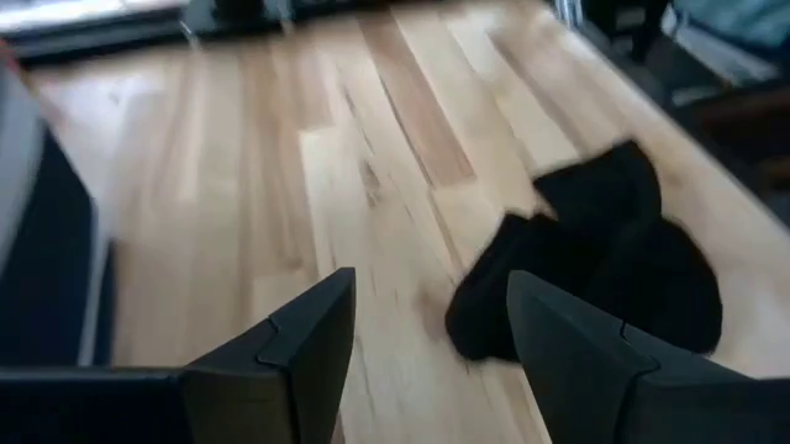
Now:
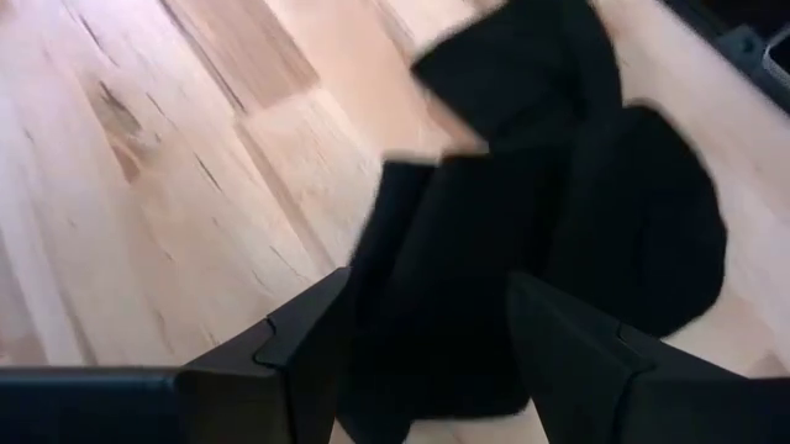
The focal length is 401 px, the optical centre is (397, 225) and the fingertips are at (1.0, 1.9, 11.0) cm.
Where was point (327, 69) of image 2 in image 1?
[481, 173]
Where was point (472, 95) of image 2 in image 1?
[566, 201]
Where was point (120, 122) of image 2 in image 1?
[371, 182]
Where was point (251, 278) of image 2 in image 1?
[420, 265]
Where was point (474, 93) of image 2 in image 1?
[568, 200]
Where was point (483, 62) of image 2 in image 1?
[577, 184]
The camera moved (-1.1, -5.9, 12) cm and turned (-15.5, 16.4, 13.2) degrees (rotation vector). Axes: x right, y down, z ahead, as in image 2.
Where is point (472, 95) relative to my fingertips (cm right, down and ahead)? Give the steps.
In image 1: (566, 201)
Lens distortion: small
Without the rotation = (566, 201) rotated by (15.5, -16.4, -13.2) degrees = (427, 68)
Disparity in x = 427 - 472 = -45 px
Pixels from centre = 427 - 397 = 30 px
Depth = (focal length · move right - pixels from centre · move ahead) / disparity = (401 · (-1.1) - 30 · 12) / (-45) = (-441.1 - 360) / (-45) = -801.1 / (-45) = 17.8 cm
Right of the camera = (x - centre x) · depth / focal length = (472 - 397) · 17.8 / 401 = 3.3 cm
Down from the camera = (y - centre y) · depth / focal length = (95 - 225) · 17.8 / 401 = -5.8 cm
Offset = (right, down, depth) - fingertips = (3.3, -5.8, 17.8) - (1.0, 1.9, 11.0) = (2.3, -7.7, 6.8) cm
Between the fingers? no
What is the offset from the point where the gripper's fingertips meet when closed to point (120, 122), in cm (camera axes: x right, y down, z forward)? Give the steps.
In image 1: (371, 182)
Lens distortion: small
Without the rotation = (371, 182) rotated by (15.5, -16.4, -13.2) degrees = (220, 82)
Disparity in x = 220 - 120 = 100 px
Pixels from centre = 220 - 397 = -177 px
Depth = (focal length · move right - pixels from centre · move ahead) / disparity = (401 · (-1.1) - (-177) · 12) / 100 = (-441.1 - (-2124)) / 100 = 1682.9 / 100 = 16.8 cm
Right of the camera ≈ -11.8 cm
Down from the camera ≈ -4.4 cm
Offset = (right, down, depth) - fingertips = (-11.8, -4.4, 16.8) - (1.0, 1.9, 11.0) = (-12.8, -6.3, 5.8) cm
Between the fingers? no
